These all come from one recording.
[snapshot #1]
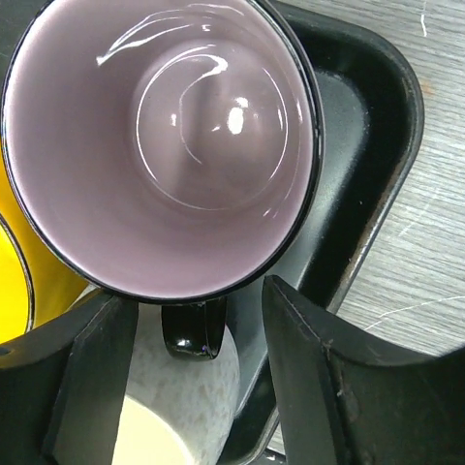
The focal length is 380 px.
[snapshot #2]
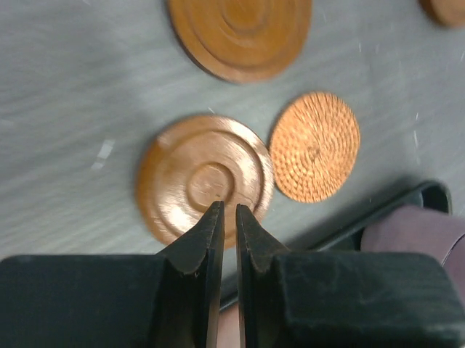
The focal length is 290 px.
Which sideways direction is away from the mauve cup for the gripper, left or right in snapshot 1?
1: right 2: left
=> 1
